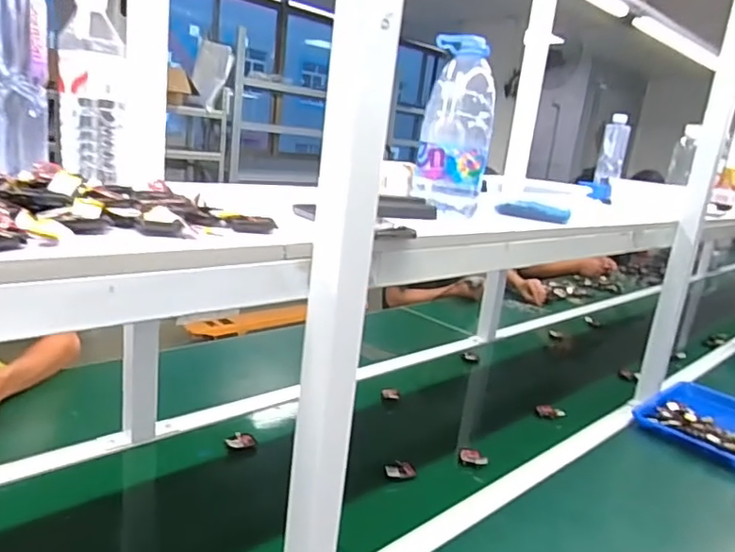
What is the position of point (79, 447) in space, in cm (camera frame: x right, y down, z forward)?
(-42.6, 25.4, 82.7)

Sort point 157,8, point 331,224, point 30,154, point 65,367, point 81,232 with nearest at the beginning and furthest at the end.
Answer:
1. point 81,232
2. point 331,224
3. point 30,154
4. point 157,8
5. point 65,367

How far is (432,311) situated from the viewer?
1.806 metres

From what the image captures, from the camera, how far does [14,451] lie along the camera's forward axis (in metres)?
0.982

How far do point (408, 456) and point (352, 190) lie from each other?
1136 mm

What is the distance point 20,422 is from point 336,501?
70.9 cm

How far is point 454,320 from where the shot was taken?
5.800 ft

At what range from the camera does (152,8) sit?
2.447 ft

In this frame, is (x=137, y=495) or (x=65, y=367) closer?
(x=137, y=495)

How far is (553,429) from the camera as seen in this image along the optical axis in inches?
42.47

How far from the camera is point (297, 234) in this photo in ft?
1.720

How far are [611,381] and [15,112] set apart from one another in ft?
4.152

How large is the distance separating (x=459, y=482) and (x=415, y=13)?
1.842m

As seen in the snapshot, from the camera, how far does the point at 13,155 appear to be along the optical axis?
1.866ft

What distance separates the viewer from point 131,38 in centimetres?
75.2

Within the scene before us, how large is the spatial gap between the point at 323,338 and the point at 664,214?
35.04 inches

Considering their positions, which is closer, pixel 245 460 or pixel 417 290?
pixel 245 460

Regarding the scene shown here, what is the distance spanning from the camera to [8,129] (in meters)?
0.562

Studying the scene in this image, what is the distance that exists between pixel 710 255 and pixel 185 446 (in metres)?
2.090

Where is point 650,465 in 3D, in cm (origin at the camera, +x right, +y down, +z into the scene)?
(48.6, 32.5, 97.3)

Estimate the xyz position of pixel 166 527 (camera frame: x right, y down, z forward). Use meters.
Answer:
(-0.326, 0.409, 0.911)

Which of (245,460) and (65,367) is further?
(65,367)

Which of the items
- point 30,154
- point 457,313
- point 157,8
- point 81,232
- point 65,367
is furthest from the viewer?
point 457,313
